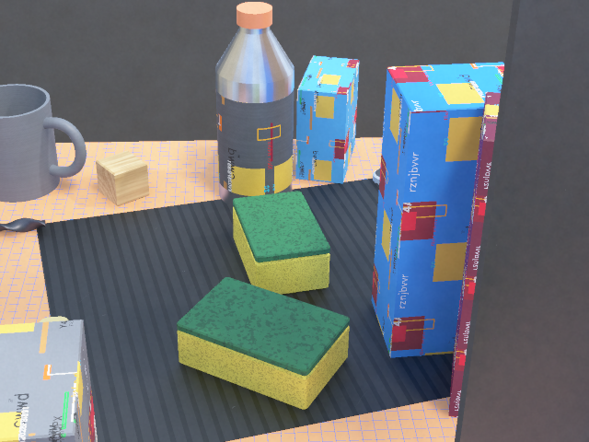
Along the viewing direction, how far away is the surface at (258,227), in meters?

Approx. 0.805 metres

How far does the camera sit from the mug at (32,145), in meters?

Approx. 0.890 metres

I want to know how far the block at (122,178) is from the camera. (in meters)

Approx. 0.896 metres

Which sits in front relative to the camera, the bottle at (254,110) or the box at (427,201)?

The box

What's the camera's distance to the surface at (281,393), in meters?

Approx. 0.684 metres

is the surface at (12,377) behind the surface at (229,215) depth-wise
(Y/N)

N

